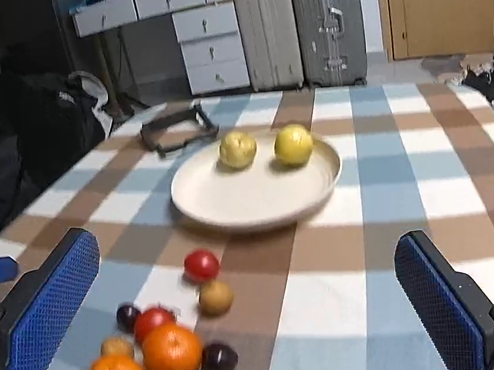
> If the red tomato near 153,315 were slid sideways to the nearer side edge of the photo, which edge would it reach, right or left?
Left.
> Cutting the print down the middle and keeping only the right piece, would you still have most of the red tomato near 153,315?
No.
